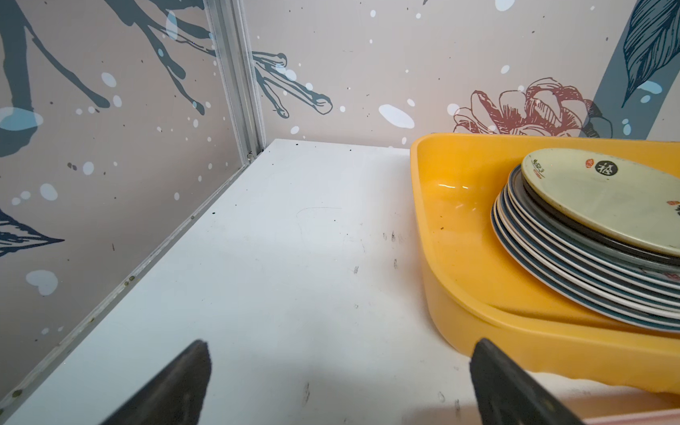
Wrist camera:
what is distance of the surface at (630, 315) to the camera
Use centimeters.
~19.9 cm.

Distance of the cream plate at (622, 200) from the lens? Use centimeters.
~24.6 cm.

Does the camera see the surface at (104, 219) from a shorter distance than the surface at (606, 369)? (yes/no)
No.

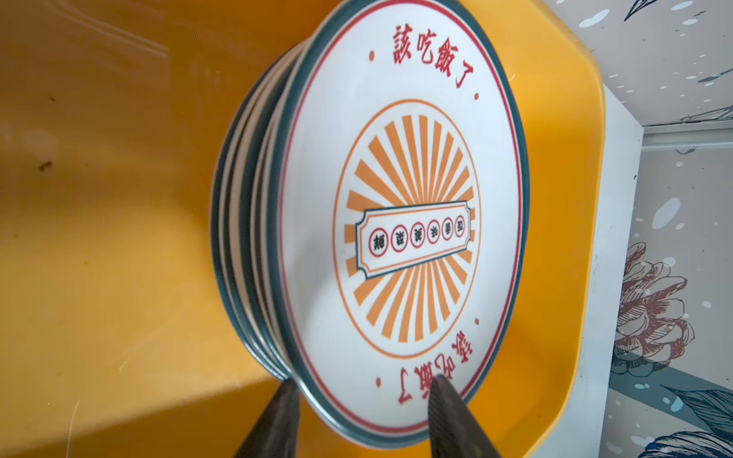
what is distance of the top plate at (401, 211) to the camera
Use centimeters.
~14.4 cm.

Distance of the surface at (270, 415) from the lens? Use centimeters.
~7.8 cm.

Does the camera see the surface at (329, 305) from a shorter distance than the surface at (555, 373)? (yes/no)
Yes.

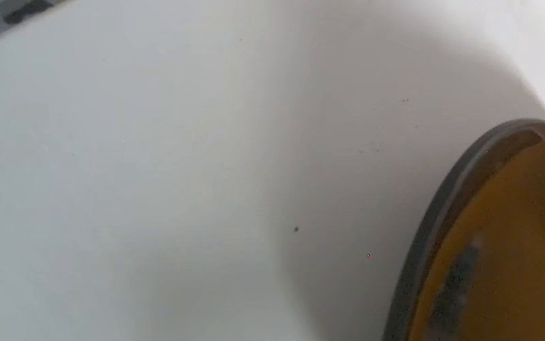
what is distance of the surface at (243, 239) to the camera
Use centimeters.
~13.3 cm.

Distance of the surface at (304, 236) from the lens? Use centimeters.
~13.8 cm.

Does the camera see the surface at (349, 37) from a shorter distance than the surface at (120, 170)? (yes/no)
No.

